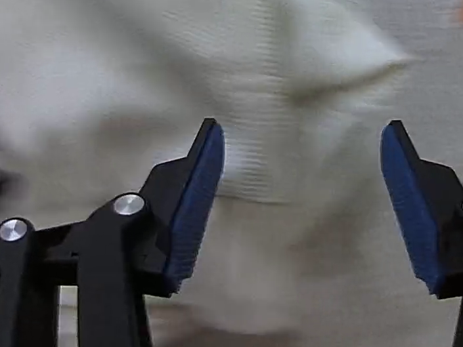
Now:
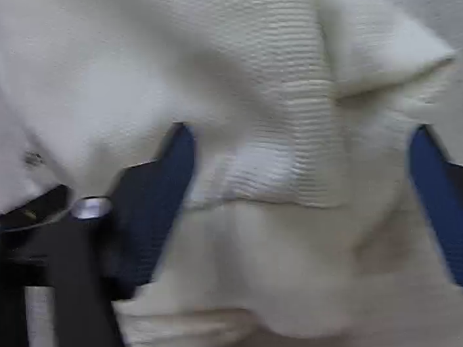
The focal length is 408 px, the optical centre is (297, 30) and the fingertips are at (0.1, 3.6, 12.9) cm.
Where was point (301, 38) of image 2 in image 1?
[257, 34]
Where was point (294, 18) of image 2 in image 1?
[251, 13]
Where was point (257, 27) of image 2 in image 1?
[214, 20]
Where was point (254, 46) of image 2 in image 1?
[209, 38]
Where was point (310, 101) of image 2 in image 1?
[262, 96]
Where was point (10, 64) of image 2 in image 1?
out of view
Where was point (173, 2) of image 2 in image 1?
out of view
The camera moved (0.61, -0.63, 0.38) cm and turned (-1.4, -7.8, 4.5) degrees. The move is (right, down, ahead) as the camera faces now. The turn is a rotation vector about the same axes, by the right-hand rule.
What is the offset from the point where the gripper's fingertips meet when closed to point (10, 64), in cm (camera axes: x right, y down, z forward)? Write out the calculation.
Match in image 1: out of view, so can't triangulate
Depth ≈ 22.4 cm
Right of the camera ≈ -19.3 cm
Down from the camera ≈ 2.3 cm
Offset = (right, down, depth) − fingertips = (-19.3, 2.3, 22.4) − (0.1, 3.6, 12.9) = (-19.4, -1.3, 9.5) cm
Would closing now pinch that exact spot? no
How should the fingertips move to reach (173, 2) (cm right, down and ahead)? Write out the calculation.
Match in image 1: out of view, so can't triangulate
Depth ≈ 17.9 cm
Right of the camera ≈ -5.7 cm
Down from the camera ≈ -1.2 cm
Offset = (right, down, depth) − fingertips = (-5.7, -1.2, 17.9) − (0.1, 3.6, 12.9) = (-5.8, -4.8, 5.0) cm
Would closing now pinch that exact spot? no
